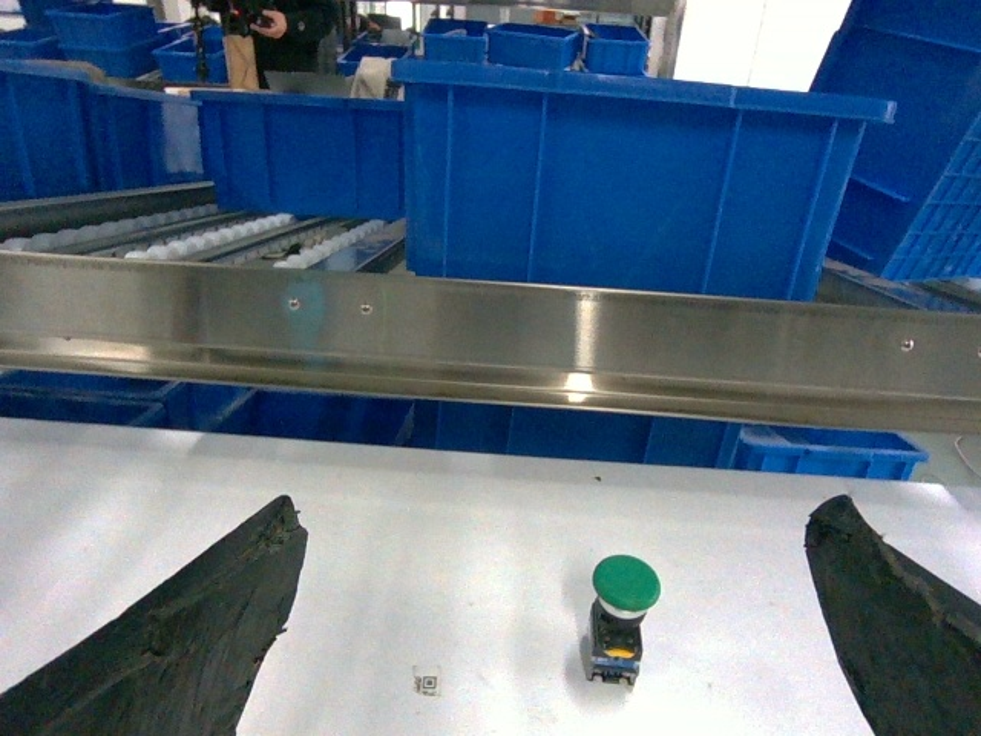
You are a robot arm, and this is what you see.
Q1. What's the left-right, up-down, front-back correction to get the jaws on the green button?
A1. 0.053 m right, 0.207 m down, 0.149 m forward

